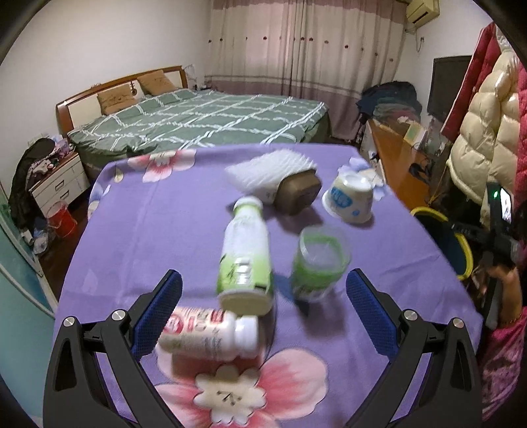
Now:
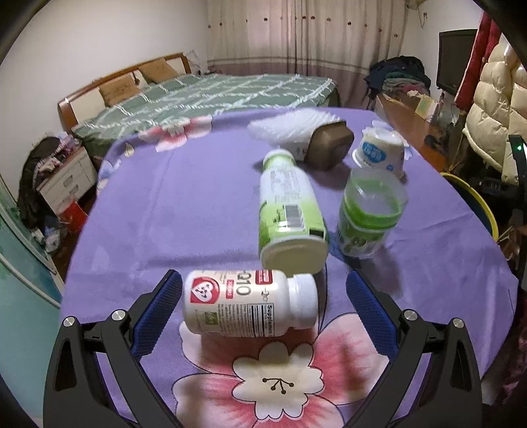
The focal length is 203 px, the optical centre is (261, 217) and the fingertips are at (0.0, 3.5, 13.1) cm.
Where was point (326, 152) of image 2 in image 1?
[293, 200]
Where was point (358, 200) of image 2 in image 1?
[302, 259]
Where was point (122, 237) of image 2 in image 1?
[109, 264]
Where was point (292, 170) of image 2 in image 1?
[253, 223]
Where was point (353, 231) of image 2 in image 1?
[300, 281]
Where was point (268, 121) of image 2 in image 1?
[242, 166]
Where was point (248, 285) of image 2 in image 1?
[204, 322]
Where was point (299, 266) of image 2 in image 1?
[248, 309]
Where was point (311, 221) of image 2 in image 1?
[257, 276]
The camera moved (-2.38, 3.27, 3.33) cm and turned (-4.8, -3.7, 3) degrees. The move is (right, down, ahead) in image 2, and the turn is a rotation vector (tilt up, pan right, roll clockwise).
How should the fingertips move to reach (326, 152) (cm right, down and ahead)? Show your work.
Same point in image 1: (293, 200)
Lens distortion: too large to triangulate
Estimated depth: about 23.5 cm
Right of the camera: about 8.2 cm
Down from the camera: about -8.0 cm
Offset = (right, down, depth) - fingertips = (8.2, -8.0, 23.5) - (0.0, 3.5, 13.1) = (8.2, -11.5, 10.4) cm
Between the fingers? no
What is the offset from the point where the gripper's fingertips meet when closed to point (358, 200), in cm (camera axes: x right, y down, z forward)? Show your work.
Same point in image 1: (302, 259)
Lens distortion: too large to triangulate
Estimated depth: about 13.9 cm
Right of the camera: about 7.3 cm
Down from the camera: about -1.3 cm
Offset = (right, down, depth) - fingertips = (7.3, -1.3, 13.9) - (0.0, 3.5, 13.1) = (7.3, -4.8, 0.8) cm
Between the fingers? no
